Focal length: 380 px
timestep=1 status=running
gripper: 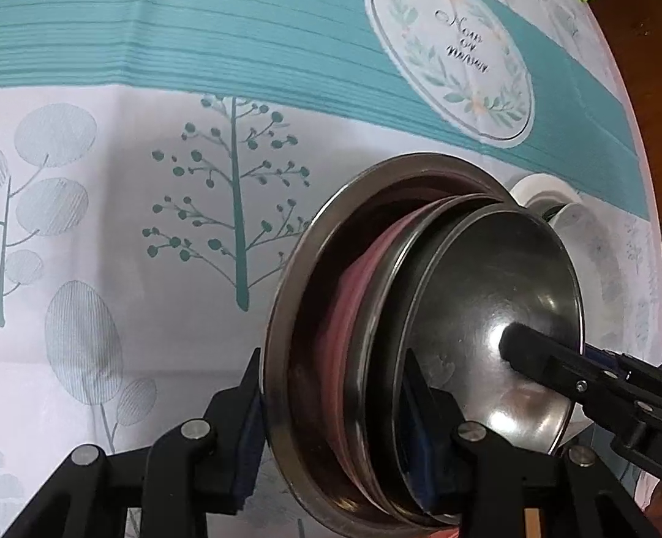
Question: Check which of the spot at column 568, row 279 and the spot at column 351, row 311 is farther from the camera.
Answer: spot at column 568, row 279

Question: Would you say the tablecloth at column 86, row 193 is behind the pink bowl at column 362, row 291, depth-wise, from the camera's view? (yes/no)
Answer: Yes.

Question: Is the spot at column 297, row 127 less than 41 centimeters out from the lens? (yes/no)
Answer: Yes.

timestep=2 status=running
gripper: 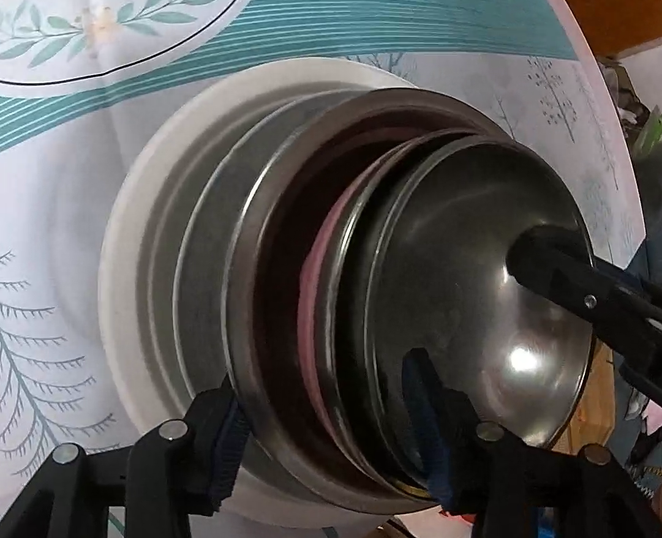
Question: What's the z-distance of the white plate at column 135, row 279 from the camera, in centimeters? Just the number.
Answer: 11.9

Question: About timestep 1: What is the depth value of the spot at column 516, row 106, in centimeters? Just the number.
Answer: 29.3

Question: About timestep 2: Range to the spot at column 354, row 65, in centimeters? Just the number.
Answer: 16.5

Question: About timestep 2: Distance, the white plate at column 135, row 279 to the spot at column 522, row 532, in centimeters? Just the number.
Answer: 13.0

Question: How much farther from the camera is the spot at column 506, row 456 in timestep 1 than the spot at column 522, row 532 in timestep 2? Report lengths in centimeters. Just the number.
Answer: 2.1

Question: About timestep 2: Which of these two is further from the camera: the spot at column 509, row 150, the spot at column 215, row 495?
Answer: spot at column 509, row 150

